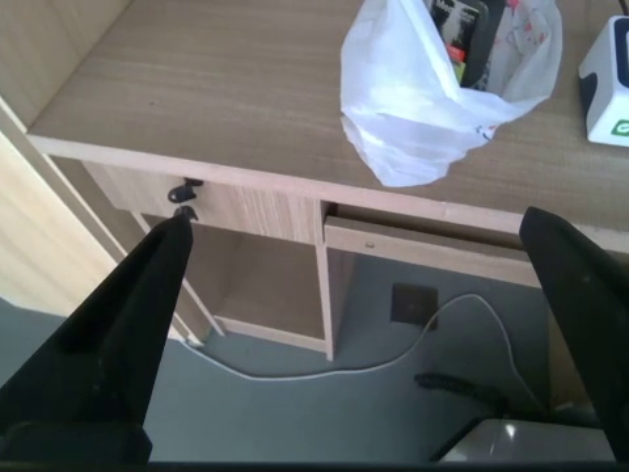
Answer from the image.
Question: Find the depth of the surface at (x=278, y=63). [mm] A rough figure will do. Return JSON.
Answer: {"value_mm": 512}

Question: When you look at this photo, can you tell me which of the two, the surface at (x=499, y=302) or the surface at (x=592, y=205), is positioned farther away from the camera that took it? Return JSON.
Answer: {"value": "surface at (x=499, y=302)"}

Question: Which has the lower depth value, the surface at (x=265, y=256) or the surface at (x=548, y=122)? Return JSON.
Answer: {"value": "surface at (x=548, y=122)"}

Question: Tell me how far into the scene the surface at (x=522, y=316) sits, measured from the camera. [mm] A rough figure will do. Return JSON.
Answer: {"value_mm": 1071}

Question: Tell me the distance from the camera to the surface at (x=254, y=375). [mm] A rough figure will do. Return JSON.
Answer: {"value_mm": 1034}

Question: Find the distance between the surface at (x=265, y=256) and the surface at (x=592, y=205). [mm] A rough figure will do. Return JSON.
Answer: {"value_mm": 773}

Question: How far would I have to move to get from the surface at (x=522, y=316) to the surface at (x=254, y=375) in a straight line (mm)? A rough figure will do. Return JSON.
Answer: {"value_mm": 687}

